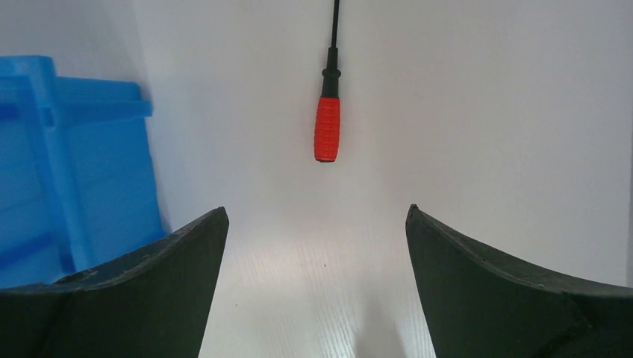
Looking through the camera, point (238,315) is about 14.2 in away.
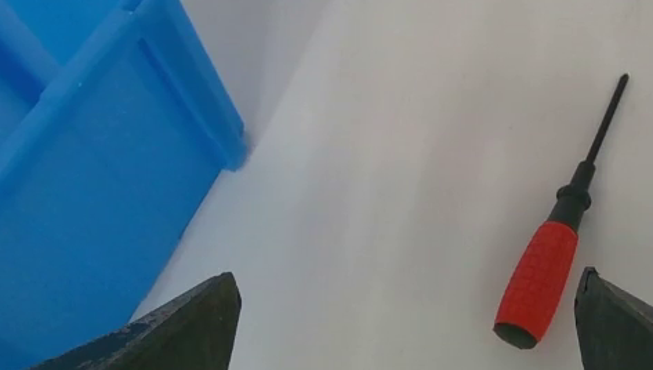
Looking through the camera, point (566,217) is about 10.0 in away.
